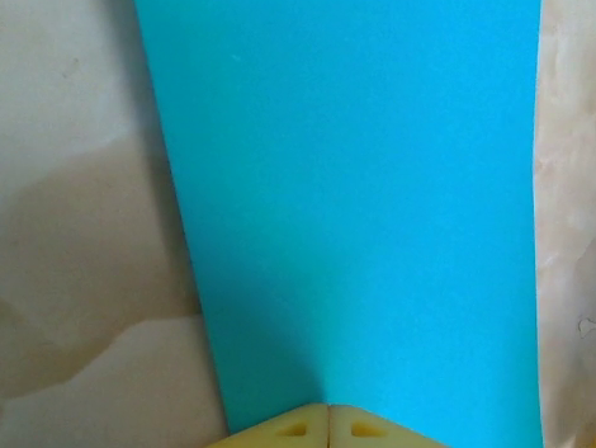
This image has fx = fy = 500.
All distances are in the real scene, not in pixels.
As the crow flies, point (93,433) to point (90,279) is 2.2 cm.
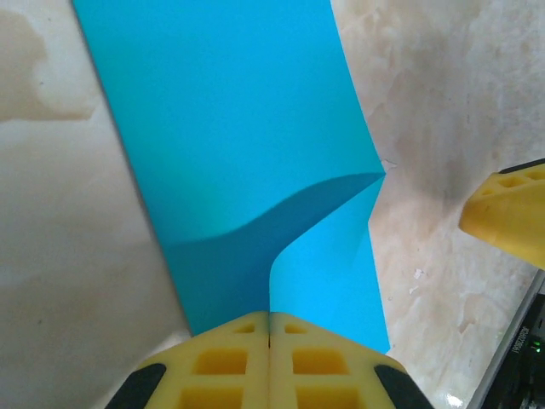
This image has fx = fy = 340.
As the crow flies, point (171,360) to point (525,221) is 17.4 cm.
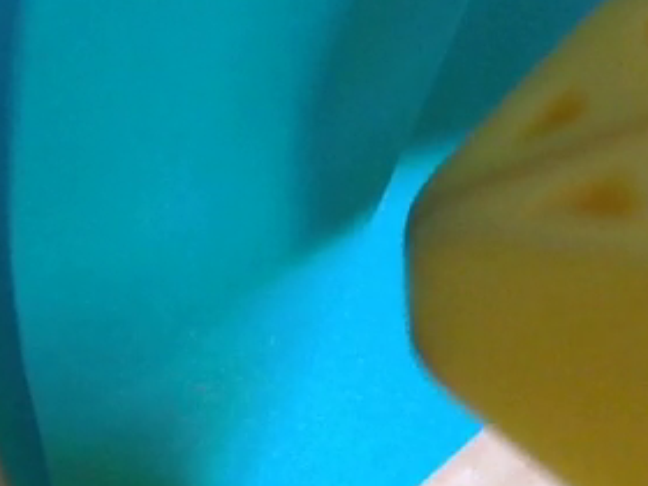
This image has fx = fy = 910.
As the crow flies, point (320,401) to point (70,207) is 4.2 cm.
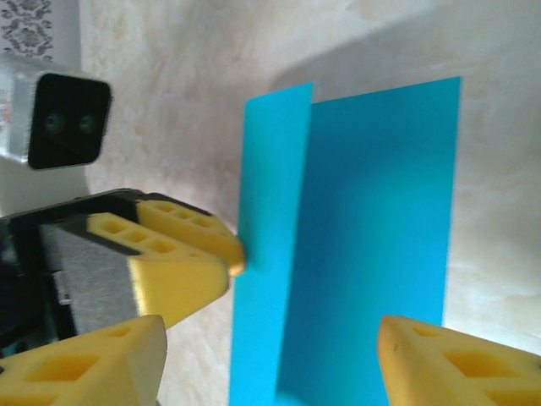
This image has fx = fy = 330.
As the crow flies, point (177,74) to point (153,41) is 7.1 cm.
